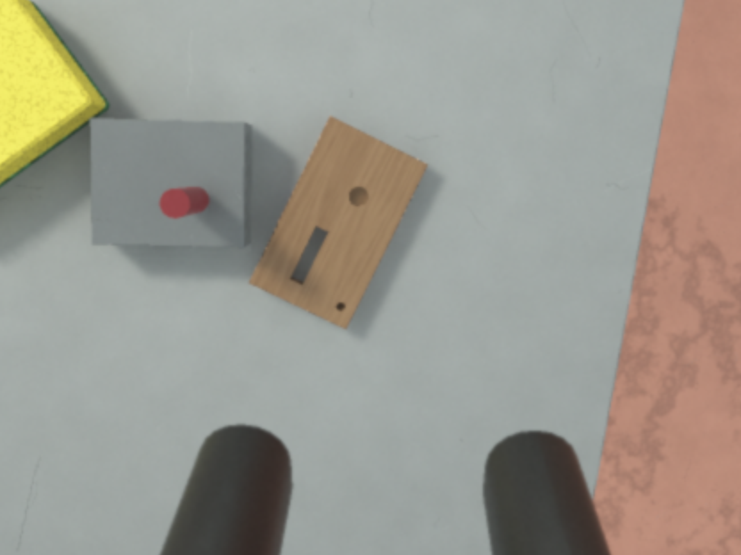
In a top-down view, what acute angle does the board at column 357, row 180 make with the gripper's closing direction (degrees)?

65

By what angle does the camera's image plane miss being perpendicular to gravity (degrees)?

9

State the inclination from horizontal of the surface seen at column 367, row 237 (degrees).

0

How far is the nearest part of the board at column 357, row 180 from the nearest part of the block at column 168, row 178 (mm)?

9

